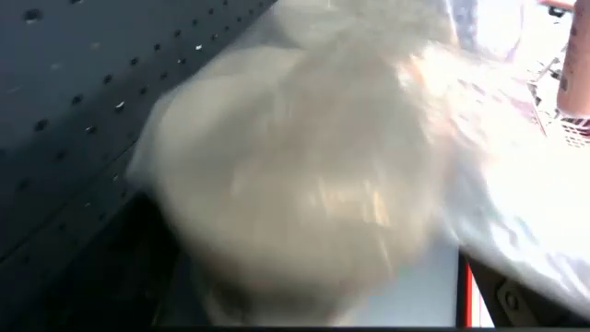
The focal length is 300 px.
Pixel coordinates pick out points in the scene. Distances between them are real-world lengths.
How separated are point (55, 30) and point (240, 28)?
0.217m

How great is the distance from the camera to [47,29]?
0.164 meters

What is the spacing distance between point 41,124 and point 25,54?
41 mm

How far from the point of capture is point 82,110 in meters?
0.200

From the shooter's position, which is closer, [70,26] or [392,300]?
[70,26]

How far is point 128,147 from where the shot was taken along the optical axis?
0.252 meters

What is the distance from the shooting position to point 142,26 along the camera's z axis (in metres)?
0.222

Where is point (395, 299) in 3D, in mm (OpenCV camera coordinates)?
(86, 105, 248)

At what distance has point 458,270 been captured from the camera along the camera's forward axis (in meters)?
0.266

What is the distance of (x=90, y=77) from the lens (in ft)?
0.650

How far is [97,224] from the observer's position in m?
0.250

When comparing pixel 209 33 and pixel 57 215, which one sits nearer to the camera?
pixel 57 215

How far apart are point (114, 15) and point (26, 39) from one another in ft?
0.190

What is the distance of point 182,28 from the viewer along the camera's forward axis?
26.4 centimetres

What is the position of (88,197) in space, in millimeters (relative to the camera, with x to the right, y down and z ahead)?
(-155, 20, 231)

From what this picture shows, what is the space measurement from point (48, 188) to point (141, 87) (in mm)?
98

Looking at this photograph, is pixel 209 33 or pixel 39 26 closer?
pixel 39 26
